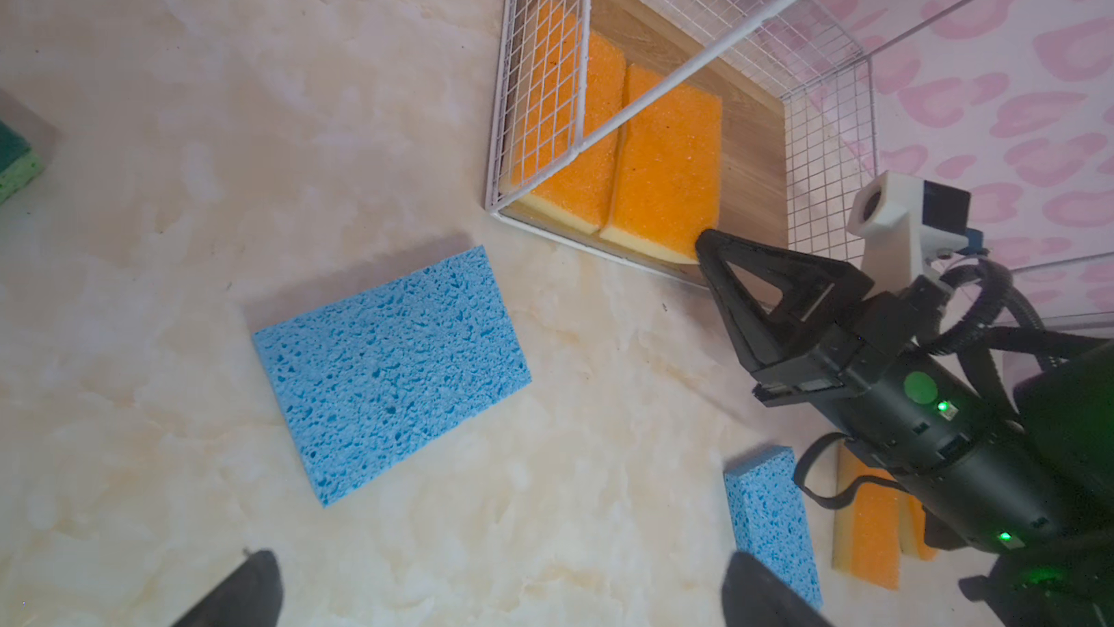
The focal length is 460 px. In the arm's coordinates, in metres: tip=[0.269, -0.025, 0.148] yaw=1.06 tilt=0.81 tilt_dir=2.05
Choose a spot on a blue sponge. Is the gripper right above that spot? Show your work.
Blue sponge: at (390, 372)
Spot straight below the gripper: (348, 488)
Gap right in the picture: about 0.016 m
Gap up in the picture: about 0.047 m
Picture right, in the arm's axes = (cos(yaw), sin(yaw)) = (cos(1.06), sin(1.06)) = (0.489, 0.872)
Picture up, in the arm's axes = (-sin(yaw), cos(yaw)) = (-0.872, 0.489)
Move = gap right * picture right + gap up * picture up = 0.016 * (0.489, 0.872) + 0.047 * (-0.872, 0.489) = (-0.033, 0.037) m
New position = tip + move = (0.269, -0.025) + (-0.033, 0.037) = (0.236, 0.012) m
Length of the move = sqrt((-0.033)^2 + 0.037^2) = 0.050 m
Lined up (within 0.02 m)? 0.050 >= 0.02, so no
